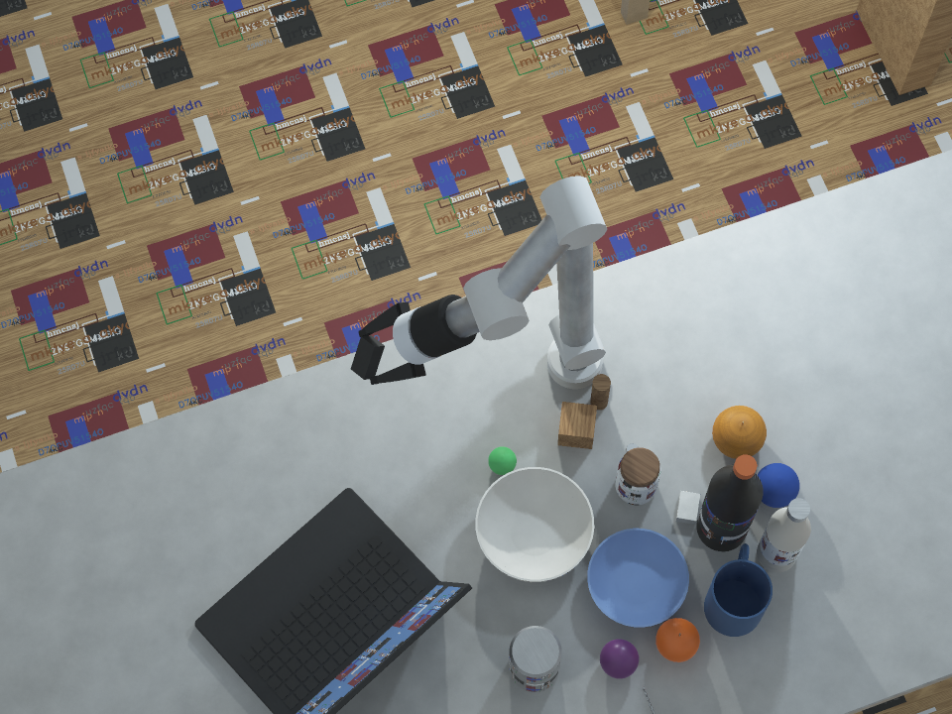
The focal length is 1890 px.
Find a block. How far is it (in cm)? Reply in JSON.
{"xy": [577, 424], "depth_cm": 283.4}
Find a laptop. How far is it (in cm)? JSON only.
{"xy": [326, 611], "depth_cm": 277.8}
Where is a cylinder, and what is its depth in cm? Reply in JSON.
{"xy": [600, 391], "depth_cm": 281.9}
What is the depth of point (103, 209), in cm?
381.7
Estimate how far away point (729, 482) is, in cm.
260.6
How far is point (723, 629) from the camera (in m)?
2.743
